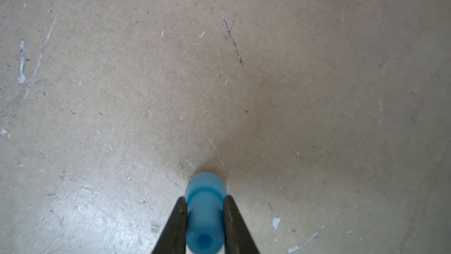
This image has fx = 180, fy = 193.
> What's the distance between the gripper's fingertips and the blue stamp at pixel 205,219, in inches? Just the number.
0.6
